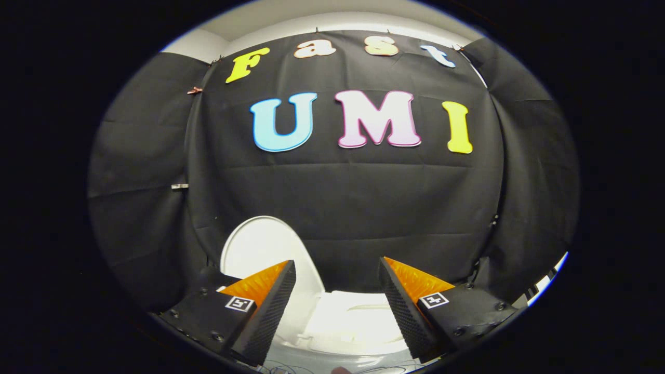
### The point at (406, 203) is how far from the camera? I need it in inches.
28.5 inches.

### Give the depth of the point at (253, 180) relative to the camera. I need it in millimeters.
752 millimeters.

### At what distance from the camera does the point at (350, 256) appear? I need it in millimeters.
783 millimeters.

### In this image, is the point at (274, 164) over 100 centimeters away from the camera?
No.

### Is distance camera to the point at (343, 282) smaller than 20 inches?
No.

